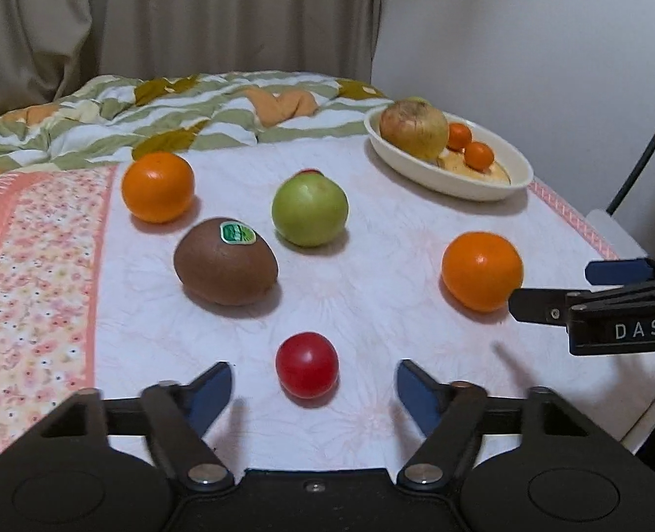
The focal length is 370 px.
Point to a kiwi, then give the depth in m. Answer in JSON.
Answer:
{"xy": [225, 261], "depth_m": 0.194}

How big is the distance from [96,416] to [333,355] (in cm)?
11.6

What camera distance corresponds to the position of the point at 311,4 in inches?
48.39

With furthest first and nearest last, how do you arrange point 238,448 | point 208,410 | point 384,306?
point 384,306, point 238,448, point 208,410

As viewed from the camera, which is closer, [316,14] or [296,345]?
[296,345]

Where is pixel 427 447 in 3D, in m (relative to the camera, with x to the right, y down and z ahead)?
(0.022, 0.039, 0.070)

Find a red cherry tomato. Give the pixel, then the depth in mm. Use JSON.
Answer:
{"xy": [306, 364], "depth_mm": 163}

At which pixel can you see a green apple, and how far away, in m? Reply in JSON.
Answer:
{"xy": [310, 209], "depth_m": 0.238}

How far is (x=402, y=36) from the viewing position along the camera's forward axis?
3.762 ft

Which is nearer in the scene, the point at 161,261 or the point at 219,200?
the point at 161,261

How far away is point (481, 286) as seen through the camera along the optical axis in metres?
0.219

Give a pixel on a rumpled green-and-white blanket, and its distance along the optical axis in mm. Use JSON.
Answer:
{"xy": [120, 115], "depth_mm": 865}

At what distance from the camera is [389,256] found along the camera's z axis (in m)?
0.268

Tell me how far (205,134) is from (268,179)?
17.82 inches

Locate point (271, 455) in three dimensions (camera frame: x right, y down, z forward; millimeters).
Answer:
(-26, 88, 154)

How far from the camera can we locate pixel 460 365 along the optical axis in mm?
205

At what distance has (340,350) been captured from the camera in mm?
203

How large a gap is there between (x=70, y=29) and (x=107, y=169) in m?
1.042

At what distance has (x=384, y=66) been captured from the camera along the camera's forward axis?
4.276ft

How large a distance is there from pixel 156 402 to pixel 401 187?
1.004ft

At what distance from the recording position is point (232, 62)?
127.1 cm
